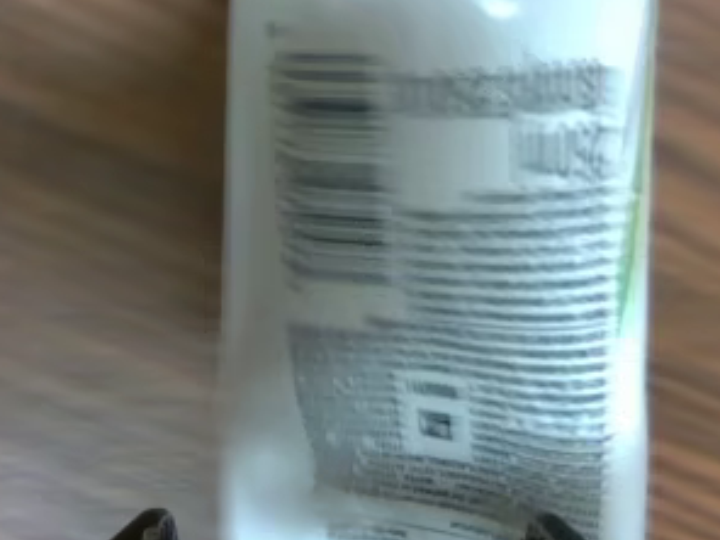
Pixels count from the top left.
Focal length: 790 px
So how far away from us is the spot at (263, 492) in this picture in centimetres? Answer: 11.3cm.
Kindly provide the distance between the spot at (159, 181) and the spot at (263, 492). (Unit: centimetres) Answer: 5.1cm.
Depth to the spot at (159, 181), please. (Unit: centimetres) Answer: 12.4cm.
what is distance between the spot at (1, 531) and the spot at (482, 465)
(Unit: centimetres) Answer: 8.6cm.
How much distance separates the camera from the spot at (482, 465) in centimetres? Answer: 10.3cm.
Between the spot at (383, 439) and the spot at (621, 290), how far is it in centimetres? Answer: 3.6cm.
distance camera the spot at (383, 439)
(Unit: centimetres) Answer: 10.5cm.
